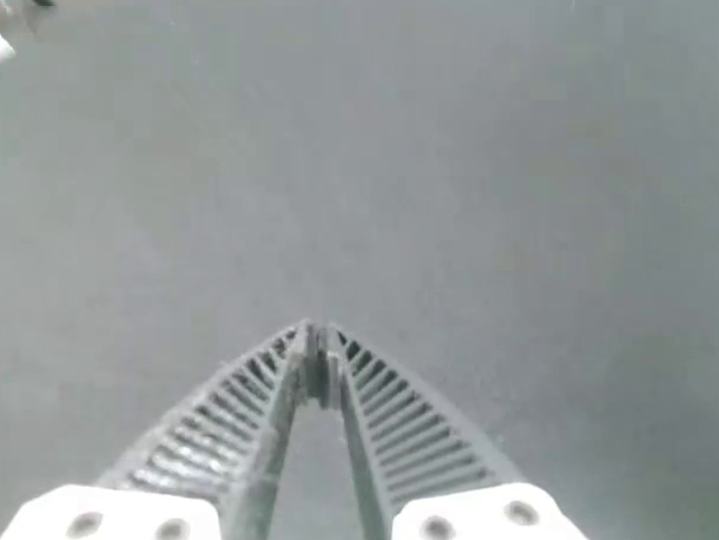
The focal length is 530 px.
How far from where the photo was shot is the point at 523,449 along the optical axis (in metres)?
0.249

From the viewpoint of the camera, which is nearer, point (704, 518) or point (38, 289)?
point (704, 518)

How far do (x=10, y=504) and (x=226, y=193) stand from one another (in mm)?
195

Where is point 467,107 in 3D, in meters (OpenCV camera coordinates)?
(0.054, -0.081, 0.267)

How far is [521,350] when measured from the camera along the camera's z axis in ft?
0.831

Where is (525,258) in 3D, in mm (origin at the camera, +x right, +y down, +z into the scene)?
(79, -5, 257)

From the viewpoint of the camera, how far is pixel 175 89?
0.288 metres

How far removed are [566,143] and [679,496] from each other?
168 mm

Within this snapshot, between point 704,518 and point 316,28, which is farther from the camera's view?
point 316,28

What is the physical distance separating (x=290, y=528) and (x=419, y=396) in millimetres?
192

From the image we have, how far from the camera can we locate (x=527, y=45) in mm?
268

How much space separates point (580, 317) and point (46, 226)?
0.278 metres

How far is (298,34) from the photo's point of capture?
11.06 inches

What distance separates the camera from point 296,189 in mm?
273

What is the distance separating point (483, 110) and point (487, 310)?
0.325ft

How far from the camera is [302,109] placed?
27.7cm

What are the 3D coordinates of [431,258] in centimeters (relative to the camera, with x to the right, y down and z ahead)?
(3.5, -0.5, 26.2)

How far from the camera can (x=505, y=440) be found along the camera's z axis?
0.822 ft

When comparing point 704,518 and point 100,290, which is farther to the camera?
point 100,290

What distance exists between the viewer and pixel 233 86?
283mm

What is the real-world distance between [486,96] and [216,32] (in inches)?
5.87
